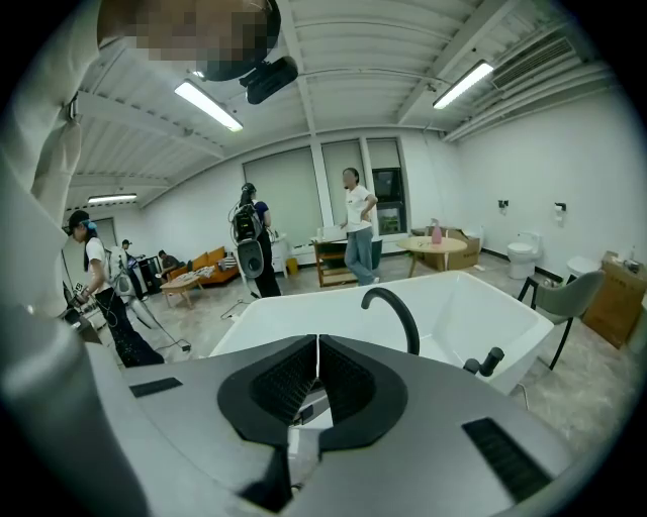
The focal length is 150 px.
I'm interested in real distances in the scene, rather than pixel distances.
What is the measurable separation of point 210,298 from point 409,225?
13.472ft

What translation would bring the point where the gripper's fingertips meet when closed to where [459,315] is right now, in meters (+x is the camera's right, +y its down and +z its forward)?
(0.895, 0.300, 0.651)

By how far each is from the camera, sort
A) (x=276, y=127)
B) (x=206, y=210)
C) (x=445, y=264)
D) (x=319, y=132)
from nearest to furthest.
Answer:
(x=445, y=264), (x=276, y=127), (x=319, y=132), (x=206, y=210)

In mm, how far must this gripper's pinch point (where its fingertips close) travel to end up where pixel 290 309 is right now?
883

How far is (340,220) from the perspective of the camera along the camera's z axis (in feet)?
9.940

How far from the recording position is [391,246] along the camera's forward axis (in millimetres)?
3079

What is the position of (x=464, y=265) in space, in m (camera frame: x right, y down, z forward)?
(2.249, 0.069, 1.893)

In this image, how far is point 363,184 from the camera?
2.845 metres

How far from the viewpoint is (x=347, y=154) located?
269.6cm

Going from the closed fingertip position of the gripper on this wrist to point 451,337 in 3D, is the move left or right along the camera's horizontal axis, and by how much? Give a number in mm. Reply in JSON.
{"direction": "right", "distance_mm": 859}

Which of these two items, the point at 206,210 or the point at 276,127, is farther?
the point at 206,210

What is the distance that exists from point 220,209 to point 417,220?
4185 millimetres

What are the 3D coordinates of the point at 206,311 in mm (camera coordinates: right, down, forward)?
(-1741, 777, 1967)

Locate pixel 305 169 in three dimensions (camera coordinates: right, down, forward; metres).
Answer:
(-0.300, -1.813, 2.769)

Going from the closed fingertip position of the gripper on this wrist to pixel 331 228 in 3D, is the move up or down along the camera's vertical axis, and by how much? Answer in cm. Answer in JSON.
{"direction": "up", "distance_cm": 49.0}

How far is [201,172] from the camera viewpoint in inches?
107.02

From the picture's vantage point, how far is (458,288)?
812 millimetres

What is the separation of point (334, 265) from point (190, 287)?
2418 millimetres

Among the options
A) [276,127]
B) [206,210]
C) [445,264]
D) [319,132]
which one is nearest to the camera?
[445,264]

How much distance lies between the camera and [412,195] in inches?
106.06

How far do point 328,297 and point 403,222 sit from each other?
296.6 centimetres

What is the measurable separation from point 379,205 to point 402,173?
2.814ft

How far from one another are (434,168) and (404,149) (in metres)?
0.739

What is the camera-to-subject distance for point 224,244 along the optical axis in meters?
3.140

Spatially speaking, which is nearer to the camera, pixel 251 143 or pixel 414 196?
pixel 251 143

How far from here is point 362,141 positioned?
8.210 ft
